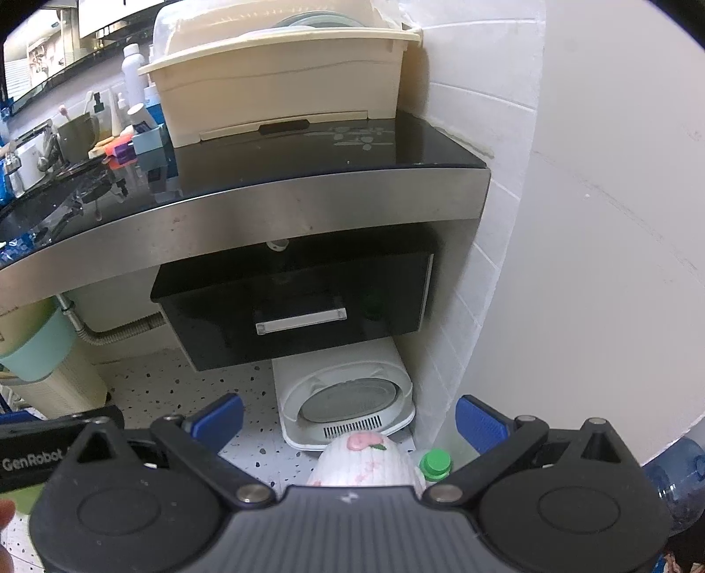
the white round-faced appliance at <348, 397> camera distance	690 mm
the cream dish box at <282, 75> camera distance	367 mm
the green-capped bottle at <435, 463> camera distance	632 mm
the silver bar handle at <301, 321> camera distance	504 mm
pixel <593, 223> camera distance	208 mm
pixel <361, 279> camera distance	507 mm
